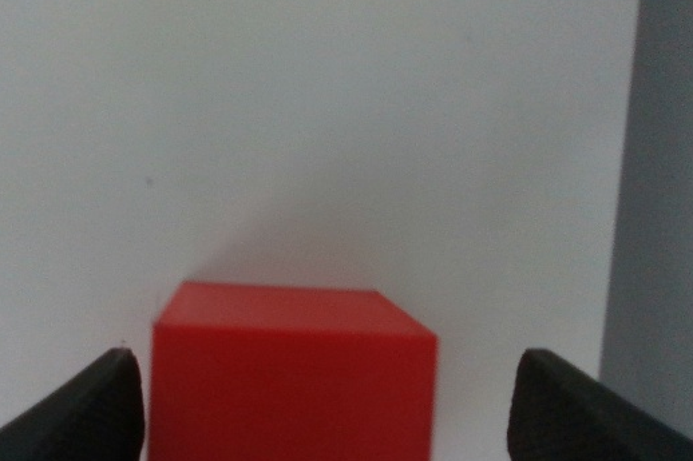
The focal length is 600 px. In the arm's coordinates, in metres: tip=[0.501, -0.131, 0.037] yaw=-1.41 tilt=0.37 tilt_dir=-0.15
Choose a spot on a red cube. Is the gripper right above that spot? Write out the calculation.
Red cube: at (294, 390)
Going straight down, the gripper lands at: (322, 402)
Gap right in the picture ≈ -0.006 m
Gap up in the picture ≈ 0.005 m
Picture right, in the arm's axes = (cos(yaw), sin(yaw)) = (cos(-1.41), sin(-1.41)) = (0.160, -0.987)
Picture up, in the arm's axes = (-sin(yaw), cos(yaw)) = (0.987, 0.160)
Move = gap right × picture right + gap up × picture up = -0.006 × (0.160, -0.987) + 0.005 × (0.987, 0.160) = (0.004, 0.007) m
Target = tip + move = (0.501, -0.131) + (0.004, 0.007) = (0.505, -0.124) m
Distance to move = √(0.004² + 0.007²) = 0.008 m
Lined up (within 0.02 m)? 0.008 < 0.02, so yes
